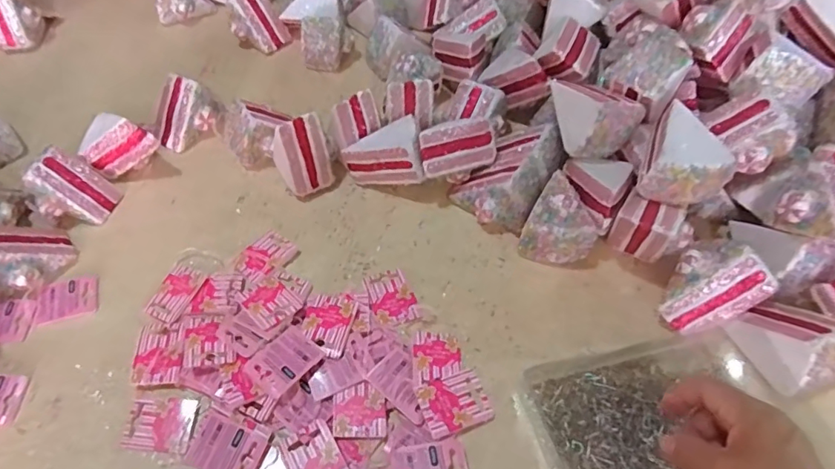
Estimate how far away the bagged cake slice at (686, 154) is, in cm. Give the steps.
Endpoints: (704, 124), (644, 197)
Actual size: about 8.8 cm
Apparent size = sqrt((704 - 644)^2 + (197 - 124)^2) = 94 px
Focal length: about 510 px
Distance from the camera = focal length * actual size / apparent size = 510 * 8.8 / 94 = 47.7 cm
